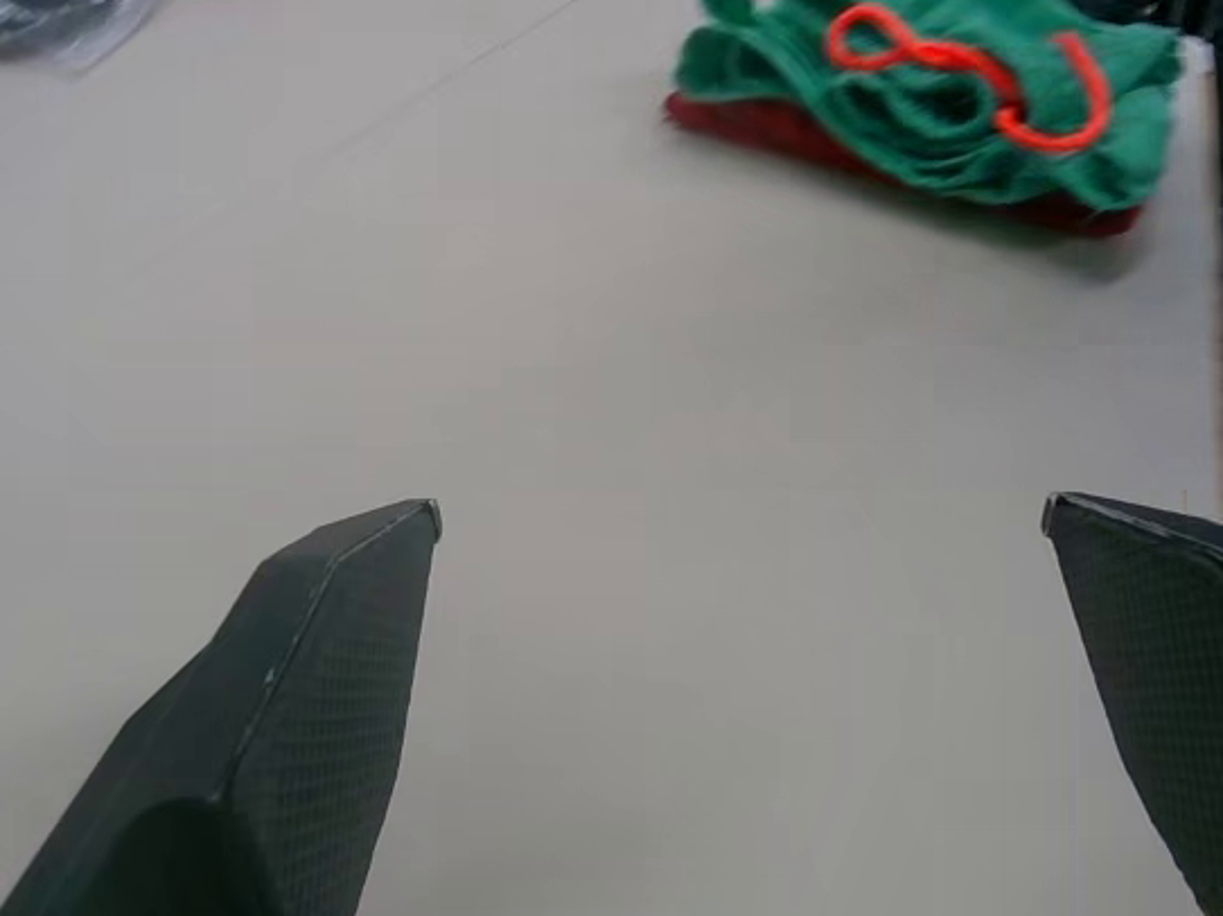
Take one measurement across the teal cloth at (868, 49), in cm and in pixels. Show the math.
Physical size ~ 22.7 cm
Endpoints: (702, 3), (1167, 132)
Size in the image = sqrt((1167 - 702)**2 + (132 - 3)**2) = 483 px
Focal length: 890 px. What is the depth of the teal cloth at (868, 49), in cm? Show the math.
Distance = focal length * physical size / size in the image = 890 * 22.7 / 483 = 41.8 cm
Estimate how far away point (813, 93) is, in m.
0.411
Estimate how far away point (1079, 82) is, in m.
0.381
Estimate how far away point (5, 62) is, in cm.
45.9
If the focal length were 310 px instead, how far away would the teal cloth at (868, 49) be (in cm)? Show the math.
Distance = focal length * physical size / size in the image = 310 * 22.7 / 483 = 14.6 cm
